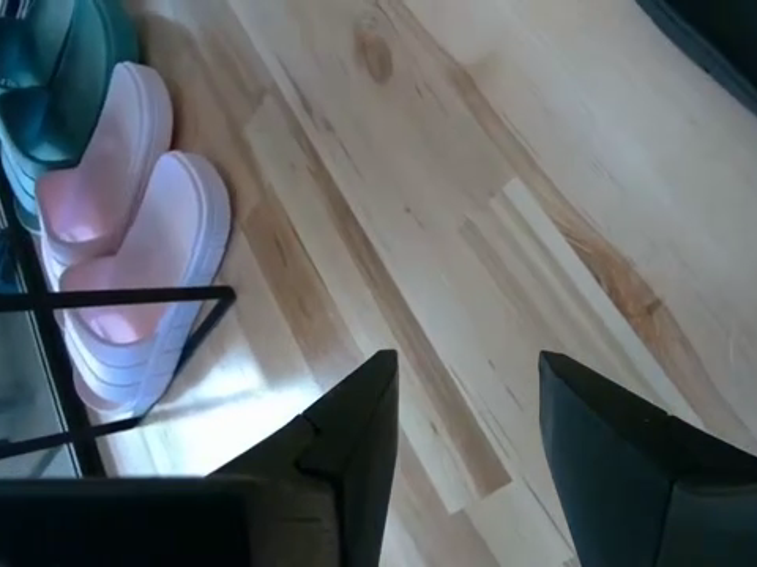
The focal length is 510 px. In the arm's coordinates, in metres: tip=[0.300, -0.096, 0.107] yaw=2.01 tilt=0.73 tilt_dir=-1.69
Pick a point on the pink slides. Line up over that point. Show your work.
Pink slides: pixel (128, 268)
Spot straight below the gripper: (635, 336)
Gap right in the picture ≈ -0.370 m
Gap up in the picture ≈ 0.039 m
Picture right, in the arm's axes = (cos(yaw), sin(yaw)) = (cos(2.01), sin(2.01)) = (-0.425, 0.905)
Picture up, in the arm's axes = (-sin(yaw), cos(yaw)) = (-0.905, -0.425)
Move = gap right * picture right + gap up * picture up = -0.370 * (-0.425, 0.905) + 0.039 * (-0.905, -0.425) = (0.122, -0.351) m
Target = tip + move = (0.300, -0.096) + (0.122, -0.351) = (0.422, -0.447) m
Length of the move = sqrt(0.122^2 + (-0.351)^2) = 0.372 m
Lined up to begin with (within 0.02 m)? 0.372 >= 0.02, so no
